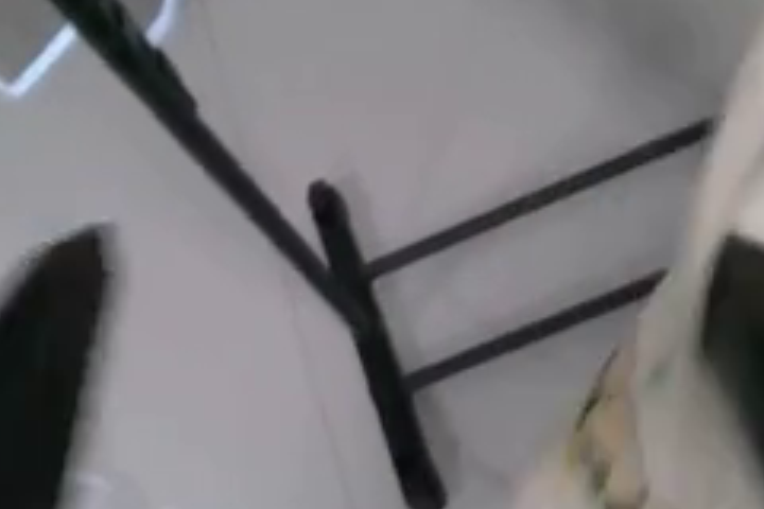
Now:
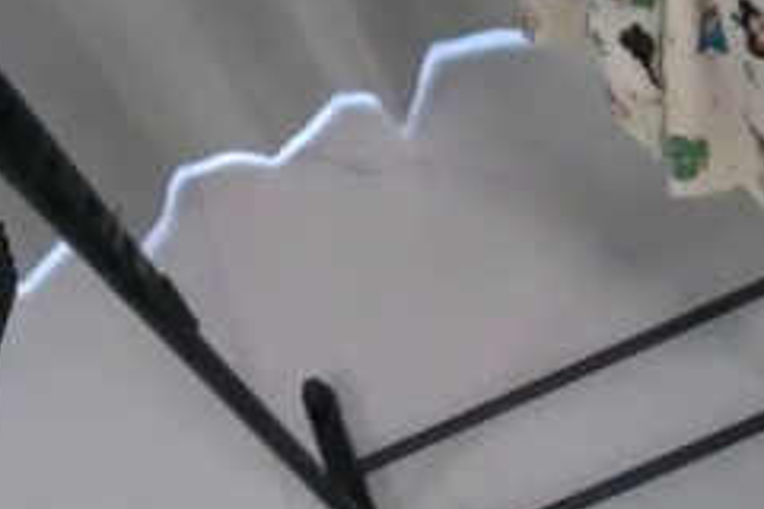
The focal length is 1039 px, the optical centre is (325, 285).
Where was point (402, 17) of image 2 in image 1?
out of view
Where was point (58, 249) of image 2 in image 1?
[60, 39]
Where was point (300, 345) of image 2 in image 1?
[307, 144]
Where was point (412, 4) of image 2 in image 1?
out of view
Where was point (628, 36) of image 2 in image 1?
out of view
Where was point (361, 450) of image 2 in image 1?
[367, 255]
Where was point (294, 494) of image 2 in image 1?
[298, 294]
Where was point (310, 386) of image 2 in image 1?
[316, 188]
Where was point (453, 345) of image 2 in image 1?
[466, 149]
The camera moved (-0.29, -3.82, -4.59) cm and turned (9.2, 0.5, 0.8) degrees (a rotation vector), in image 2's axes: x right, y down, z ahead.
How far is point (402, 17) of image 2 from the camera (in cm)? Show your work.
In image 1: out of view, so can't triangulate
Estimated depth: about 140.0 cm
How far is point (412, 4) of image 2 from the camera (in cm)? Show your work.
In image 1: out of view, so can't triangulate
Estimated depth: about 140.0 cm
